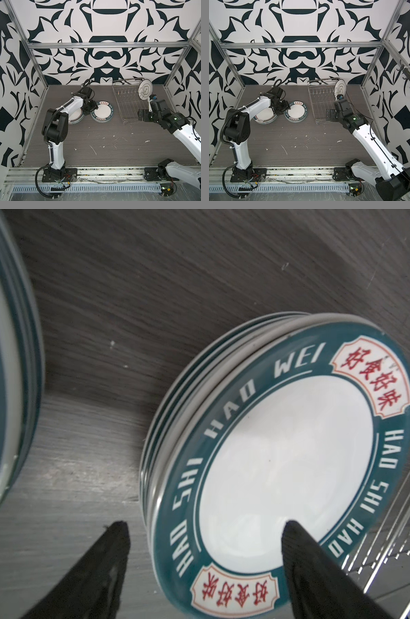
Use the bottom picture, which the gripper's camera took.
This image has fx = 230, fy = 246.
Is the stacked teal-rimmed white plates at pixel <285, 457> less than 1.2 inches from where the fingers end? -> no
